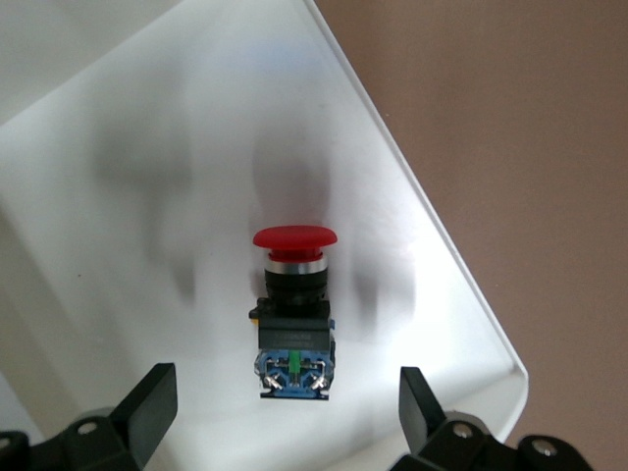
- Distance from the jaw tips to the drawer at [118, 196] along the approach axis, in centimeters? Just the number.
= 4.9
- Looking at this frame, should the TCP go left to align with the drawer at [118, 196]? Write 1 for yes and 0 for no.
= 1
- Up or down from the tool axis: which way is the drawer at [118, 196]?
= up
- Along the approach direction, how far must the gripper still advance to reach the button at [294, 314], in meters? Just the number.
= 0.012
